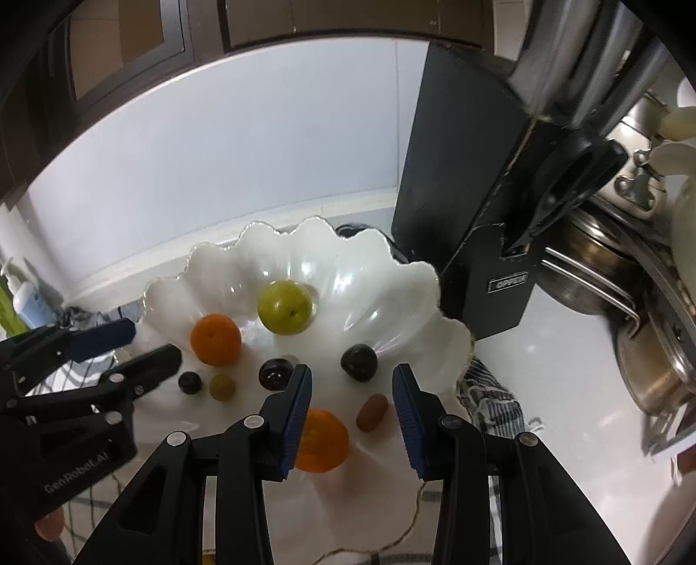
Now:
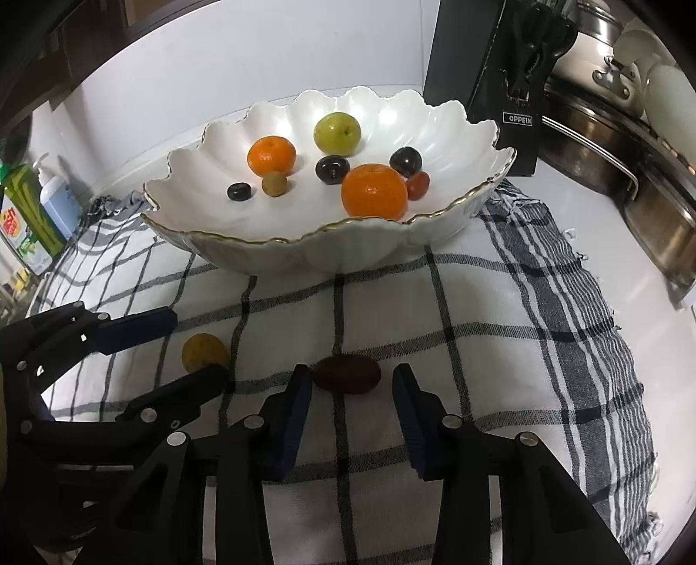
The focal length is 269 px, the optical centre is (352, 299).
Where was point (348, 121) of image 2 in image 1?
[294, 298]
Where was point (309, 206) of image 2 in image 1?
hidden
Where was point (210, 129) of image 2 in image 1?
[150, 291]
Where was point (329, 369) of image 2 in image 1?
out of view
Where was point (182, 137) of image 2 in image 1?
[136, 259]
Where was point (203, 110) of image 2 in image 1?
[151, 232]
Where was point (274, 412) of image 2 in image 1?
on the gripper
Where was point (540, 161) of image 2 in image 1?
[530, 285]
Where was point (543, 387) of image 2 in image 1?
out of view
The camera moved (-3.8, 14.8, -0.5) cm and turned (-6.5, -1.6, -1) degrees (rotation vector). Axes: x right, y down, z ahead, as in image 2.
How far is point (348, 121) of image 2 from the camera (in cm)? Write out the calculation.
Same point in image 1: (294, 298)
Lens distortion: too large to triangulate
Depth: about 22.0 cm
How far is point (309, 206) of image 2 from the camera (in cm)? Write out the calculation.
Same point in image 1: hidden, so can't triangulate
Depth: about 20.5 cm
